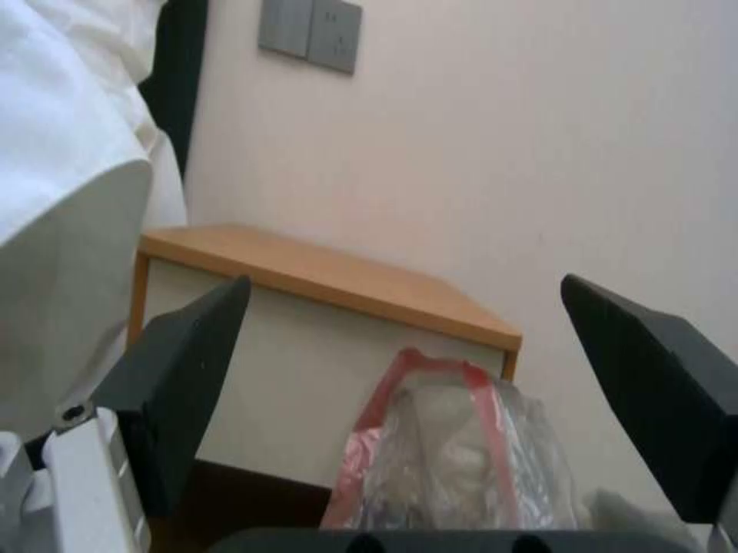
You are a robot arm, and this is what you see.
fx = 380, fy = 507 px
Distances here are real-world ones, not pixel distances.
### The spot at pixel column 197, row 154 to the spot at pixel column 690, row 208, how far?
The spot at pixel column 690, row 208 lies at a distance from the spot at pixel column 197, row 154 of about 95 cm.

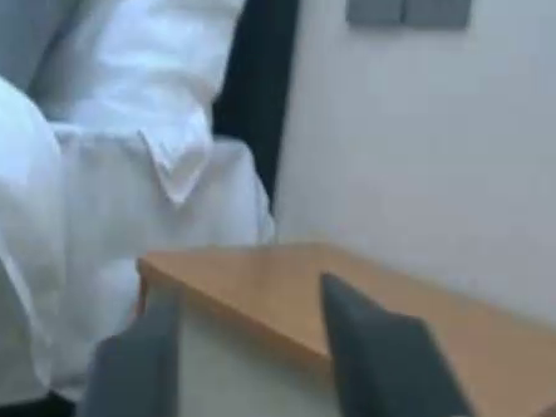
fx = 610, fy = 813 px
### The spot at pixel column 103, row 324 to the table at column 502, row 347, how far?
The table at column 502, row 347 lies at a distance from the spot at pixel column 103, row 324 of about 44 cm.

